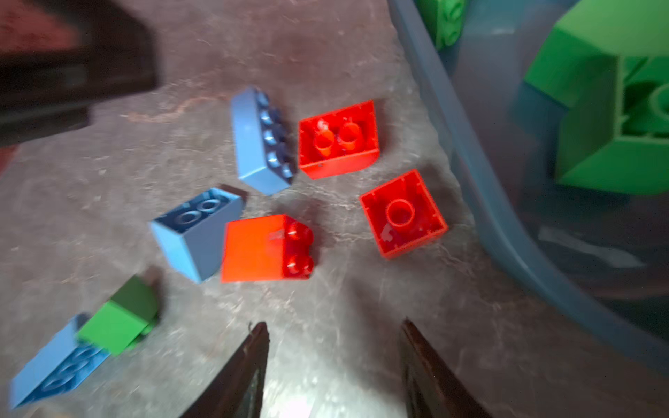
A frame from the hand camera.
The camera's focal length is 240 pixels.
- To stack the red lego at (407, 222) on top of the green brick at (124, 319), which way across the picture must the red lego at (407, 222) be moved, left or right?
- Left
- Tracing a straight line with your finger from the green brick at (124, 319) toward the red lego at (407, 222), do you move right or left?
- Right
